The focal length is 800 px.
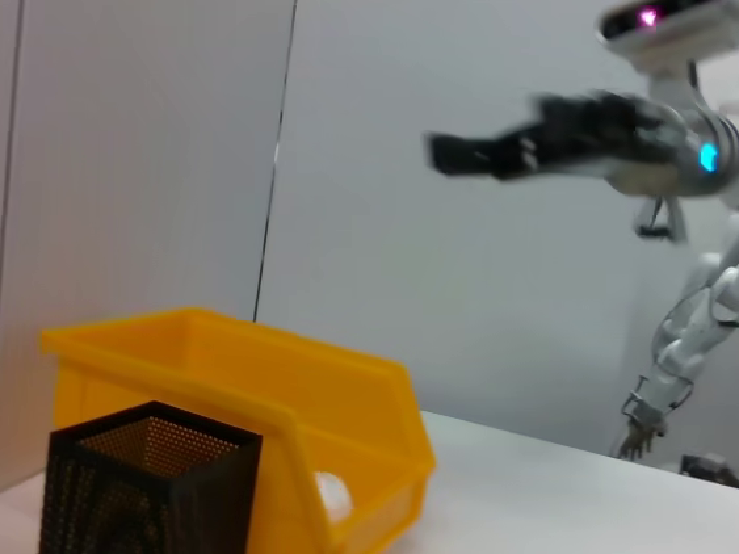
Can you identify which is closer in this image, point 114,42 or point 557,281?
point 114,42

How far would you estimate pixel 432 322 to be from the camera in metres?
0.85

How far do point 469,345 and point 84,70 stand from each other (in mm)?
479

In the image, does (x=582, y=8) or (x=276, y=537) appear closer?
(x=276, y=537)

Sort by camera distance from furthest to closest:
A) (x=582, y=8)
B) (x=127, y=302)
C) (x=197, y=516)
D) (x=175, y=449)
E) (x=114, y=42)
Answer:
(x=582, y=8), (x=127, y=302), (x=114, y=42), (x=175, y=449), (x=197, y=516)

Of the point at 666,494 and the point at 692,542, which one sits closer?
the point at 692,542

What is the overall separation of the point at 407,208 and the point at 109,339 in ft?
1.29

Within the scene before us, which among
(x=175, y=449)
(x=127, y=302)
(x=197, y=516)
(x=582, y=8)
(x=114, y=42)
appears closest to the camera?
(x=197, y=516)

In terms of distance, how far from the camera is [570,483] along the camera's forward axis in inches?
26.97

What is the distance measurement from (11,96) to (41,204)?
7.1cm

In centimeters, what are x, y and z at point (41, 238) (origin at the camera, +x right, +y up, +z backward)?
(-21.1, 2.5, -52.1)

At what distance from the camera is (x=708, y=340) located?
1758 mm

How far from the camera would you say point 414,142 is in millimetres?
828

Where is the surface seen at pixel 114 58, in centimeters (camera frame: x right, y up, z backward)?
(-17.6, 15.1, -56.0)

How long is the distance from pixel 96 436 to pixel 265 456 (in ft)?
0.28

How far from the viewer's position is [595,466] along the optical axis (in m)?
0.73

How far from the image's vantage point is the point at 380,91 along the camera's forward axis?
2.713 ft

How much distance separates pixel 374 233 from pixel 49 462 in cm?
52.2

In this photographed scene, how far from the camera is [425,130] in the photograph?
82.5cm

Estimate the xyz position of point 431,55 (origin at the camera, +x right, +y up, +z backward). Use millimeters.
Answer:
(62, 224, -814)

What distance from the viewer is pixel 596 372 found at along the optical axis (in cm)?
83.0

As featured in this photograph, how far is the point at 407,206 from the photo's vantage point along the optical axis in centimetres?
83.8

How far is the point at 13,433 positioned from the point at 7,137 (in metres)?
0.20
